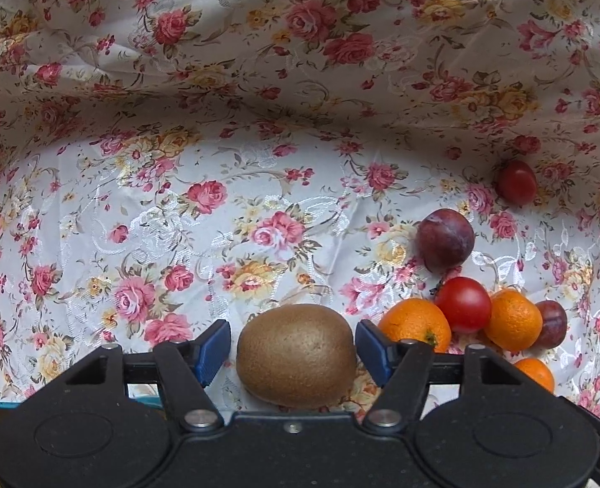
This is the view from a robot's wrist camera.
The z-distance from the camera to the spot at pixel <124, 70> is 156 millimetres.
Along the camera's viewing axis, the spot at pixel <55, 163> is 193 millimetres out.
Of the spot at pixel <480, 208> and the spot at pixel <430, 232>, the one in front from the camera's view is the spot at pixel <430, 232>.
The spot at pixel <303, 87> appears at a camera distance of 196 millimetres.
